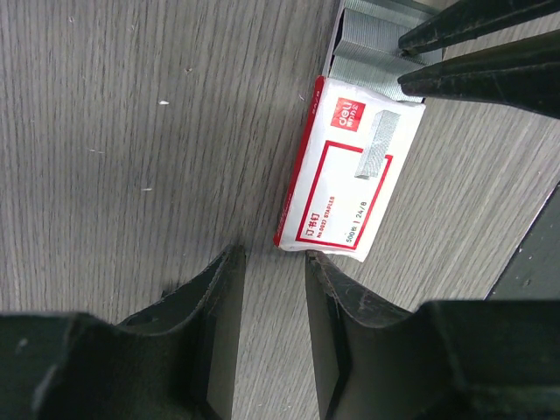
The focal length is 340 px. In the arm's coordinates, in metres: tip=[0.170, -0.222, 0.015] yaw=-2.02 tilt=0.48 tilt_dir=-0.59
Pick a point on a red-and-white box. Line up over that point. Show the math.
Red-and-white box: at (335, 207)
Spot straight below the gripper: (272, 249)
Error right in the image ≈ 0.024 m
Error up in the image ≈ 0.025 m
Image right, in the arm's axes = (cos(yaw), sin(yaw)) = (cos(-2.02), sin(-2.02)) = (-0.434, -0.901)
Image up, in the arm's axes = (-sin(yaw), cos(yaw)) = (0.901, -0.434)
Move = error right × image right + error up × image up = 0.024 × (-0.434, -0.901) + 0.025 × (0.901, -0.434) = (0.012, -0.032) m
Goal = tip + move = (0.170, -0.222) + (0.012, -0.032) = (0.182, -0.254) m
Length of the move = √(0.012² + (-0.032)²) = 0.034 m
Already lined up (within 0.02 m)? 0.034 ≥ 0.02, so no
